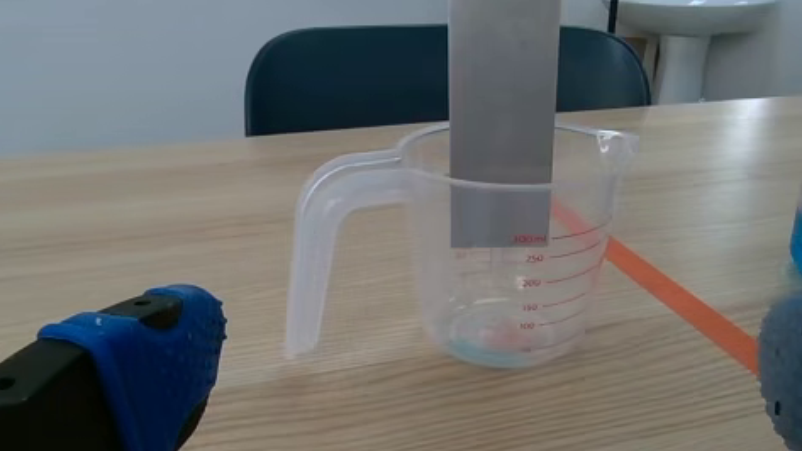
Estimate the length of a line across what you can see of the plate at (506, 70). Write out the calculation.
Physical size ≈ 4.2 cm
Edges: (448, 78), (556, 78)
Apparent size = 556 - 448 = 108 px
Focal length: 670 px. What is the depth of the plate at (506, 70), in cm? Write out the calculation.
Depth = focal length × physical size / apparent size = 670 × 4.2 / 108 = 26.1 cm
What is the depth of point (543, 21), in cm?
24.7
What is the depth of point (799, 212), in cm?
34.6
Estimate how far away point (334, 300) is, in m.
0.333
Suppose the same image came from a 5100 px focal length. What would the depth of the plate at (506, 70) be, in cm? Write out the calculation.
Depth = focal length × physical size / apparent size = 5100 × 4.2 / 108 = 198.3 cm
